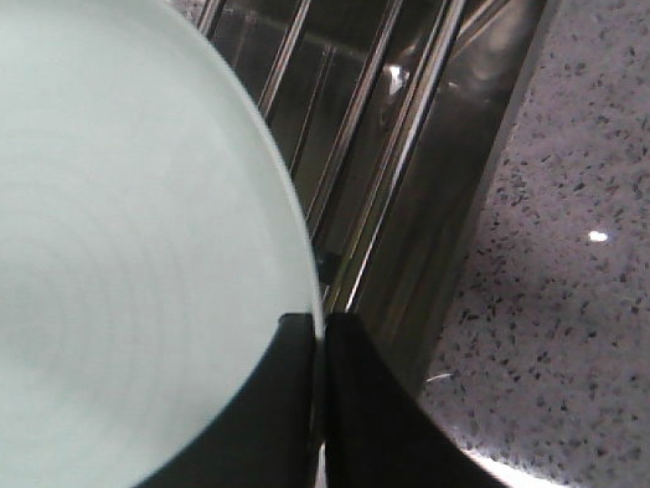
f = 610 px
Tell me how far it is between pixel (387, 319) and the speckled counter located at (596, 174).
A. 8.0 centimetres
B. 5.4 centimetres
A

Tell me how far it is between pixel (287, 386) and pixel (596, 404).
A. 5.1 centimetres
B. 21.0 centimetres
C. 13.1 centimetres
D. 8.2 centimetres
C

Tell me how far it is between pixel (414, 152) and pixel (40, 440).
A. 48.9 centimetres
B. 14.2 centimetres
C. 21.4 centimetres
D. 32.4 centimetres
B

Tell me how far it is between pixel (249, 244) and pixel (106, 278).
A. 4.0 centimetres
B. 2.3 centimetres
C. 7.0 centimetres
A

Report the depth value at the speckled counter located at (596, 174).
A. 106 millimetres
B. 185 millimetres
B

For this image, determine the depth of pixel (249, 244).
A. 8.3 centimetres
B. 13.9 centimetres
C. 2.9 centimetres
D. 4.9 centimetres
B

